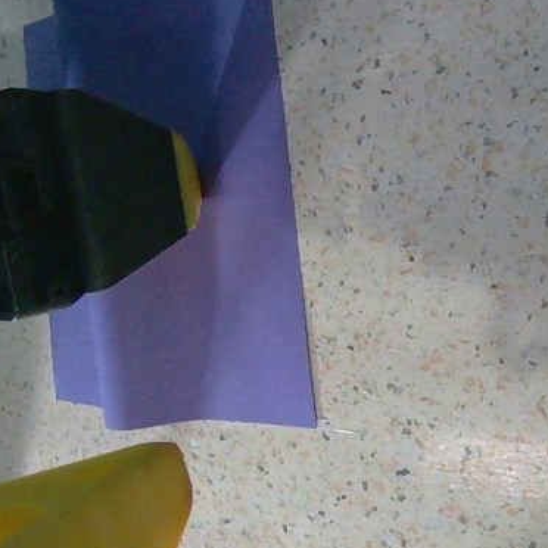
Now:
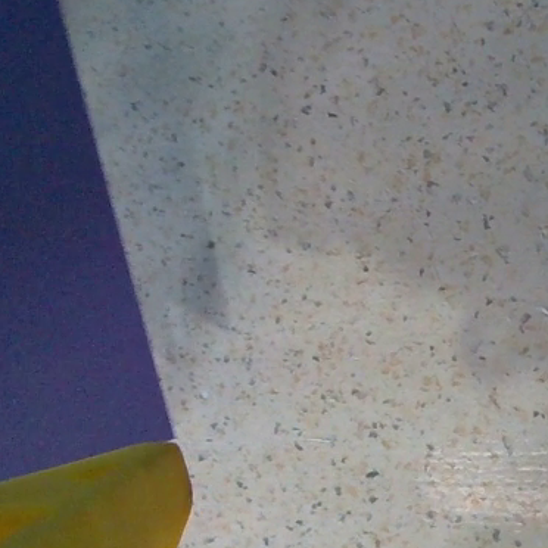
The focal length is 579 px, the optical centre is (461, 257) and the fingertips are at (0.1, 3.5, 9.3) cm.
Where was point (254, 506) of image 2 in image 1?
[274, 491]
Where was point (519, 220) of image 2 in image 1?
out of view
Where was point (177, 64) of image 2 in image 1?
[221, 26]
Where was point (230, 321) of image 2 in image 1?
[260, 301]
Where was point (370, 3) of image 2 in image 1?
out of view
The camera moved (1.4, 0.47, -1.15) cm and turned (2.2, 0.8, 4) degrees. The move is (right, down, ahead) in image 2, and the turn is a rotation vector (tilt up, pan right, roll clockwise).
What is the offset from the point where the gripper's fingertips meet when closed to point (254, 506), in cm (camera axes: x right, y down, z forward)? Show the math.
In image 1: (274, 491)
Lens distortion: small
Corrected for the turn = (274, 491) rotated by (-2.2, -0.8, -4) degrees = (280, 532)
Parallax in x = 280 - 254 = 26 px
Pixels from centre = 280 - 461 = -181 px
Depth = (focal length * move right - pixels from centre * move ahead) / parallax = (579 * 1.4 - (-181) * (-1.15)) / 26 = (810.6 - 208.15) / 26 = 602.45 / 26 = 23.2 cm
Right of the camera: about -8.4 cm
Down from the camera: about 10.1 cm
From the fingertips = (right, down, depth) - fingertips = (-8.4, 10.1, 23.2) - (0.1, 3.5, 9.3) = (-8.5, 6.6, 13.9) cm
Between the fingers? no
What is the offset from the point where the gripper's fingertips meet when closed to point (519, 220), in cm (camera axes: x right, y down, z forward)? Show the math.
In image 1: out of view, so can't triangulate
Depth: about 17.1 cm
Right of the camera = (x - centre x) * depth / focal length = (519 - 461) * 17.1 / 579 = 1.7 cm
Down from the camera = (y - centre y) * depth / focal length = (220 - 257) * 17.1 / 579 = -1.1 cm
From the fingertips = (right, down, depth) - fingertips = (1.7, -1.1, 17.1) - (0.1, 3.5, 9.3) = (1.6, -4.6, 7.8) cm
Between the fingers? no
